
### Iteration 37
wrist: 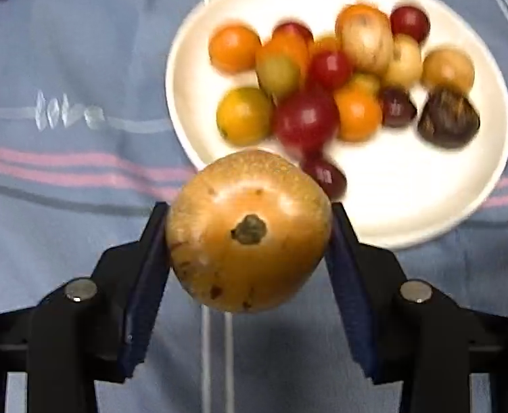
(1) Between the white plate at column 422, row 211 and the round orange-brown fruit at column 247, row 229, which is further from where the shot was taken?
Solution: It's the white plate.
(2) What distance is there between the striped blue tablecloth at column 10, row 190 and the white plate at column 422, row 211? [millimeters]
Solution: Around 281 mm, point to point.

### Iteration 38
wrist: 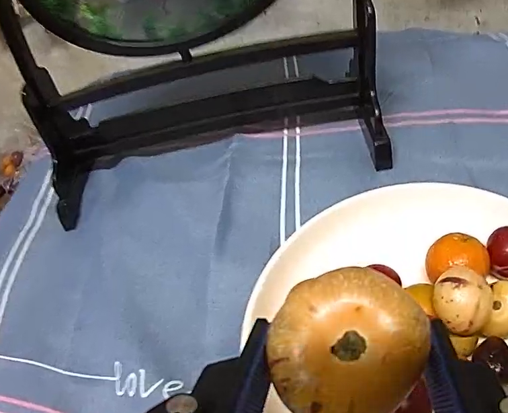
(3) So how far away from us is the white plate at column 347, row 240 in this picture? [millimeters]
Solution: 308 mm.
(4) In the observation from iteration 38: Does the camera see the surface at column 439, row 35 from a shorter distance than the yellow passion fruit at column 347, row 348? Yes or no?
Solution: no
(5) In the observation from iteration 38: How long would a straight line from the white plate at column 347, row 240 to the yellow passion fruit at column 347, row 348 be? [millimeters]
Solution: My estimate is 217 mm.
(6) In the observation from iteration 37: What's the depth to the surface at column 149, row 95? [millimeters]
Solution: 301 mm or so.
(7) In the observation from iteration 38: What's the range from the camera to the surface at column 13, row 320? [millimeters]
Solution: Maybe 344 mm.
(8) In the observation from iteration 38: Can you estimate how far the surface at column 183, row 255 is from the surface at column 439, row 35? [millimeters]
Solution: About 449 mm apart.
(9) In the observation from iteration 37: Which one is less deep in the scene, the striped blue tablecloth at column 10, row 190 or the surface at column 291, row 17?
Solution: The striped blue tablecloth at column 10, row 190 is the nearer one.
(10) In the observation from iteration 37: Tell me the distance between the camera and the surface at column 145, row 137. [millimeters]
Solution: The surface at column 145, row 137 sits about 288 mm away.
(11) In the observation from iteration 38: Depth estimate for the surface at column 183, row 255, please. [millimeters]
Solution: I'd say 352 mm.
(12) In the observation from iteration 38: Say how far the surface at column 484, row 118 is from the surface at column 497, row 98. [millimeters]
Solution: Best guess: 41 mm.
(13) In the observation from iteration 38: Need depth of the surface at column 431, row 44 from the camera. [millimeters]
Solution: Somewhere near 491 mm.
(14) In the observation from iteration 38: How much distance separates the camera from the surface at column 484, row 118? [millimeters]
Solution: About 378 mm.
